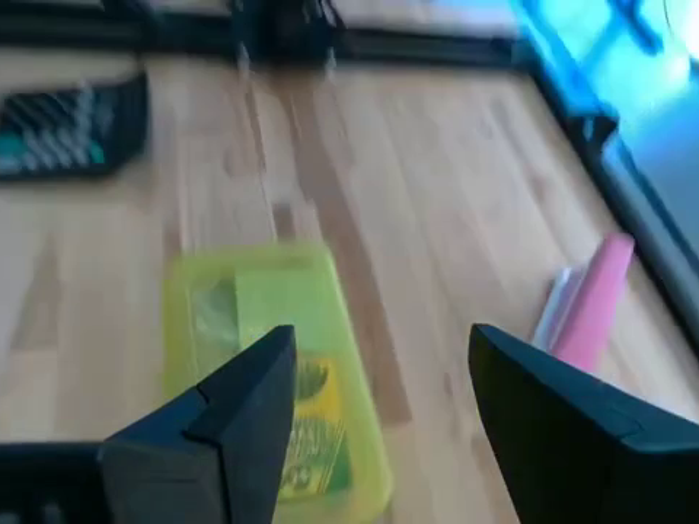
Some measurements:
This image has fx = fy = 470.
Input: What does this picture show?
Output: The picture shows a dark gripper above a wooden surface with a yellow-green container, a pink object and a dark object on it.
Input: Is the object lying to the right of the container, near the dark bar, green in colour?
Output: No, it is pink.
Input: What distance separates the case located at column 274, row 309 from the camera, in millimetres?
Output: 399 mm
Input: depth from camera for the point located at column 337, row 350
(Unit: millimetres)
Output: 401 mm
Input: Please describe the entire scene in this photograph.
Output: The jaws of a dark gripper extend over a light wooden surface on which a translucent yellow-green container holds a yellow and green item. A pink object lies to the right, and a dark object with rows of lighter marks is at the upper left. Dark bars run along the far and right sides of the surface, with a bright blue area beyond them at the upper right, and the image is blurry.
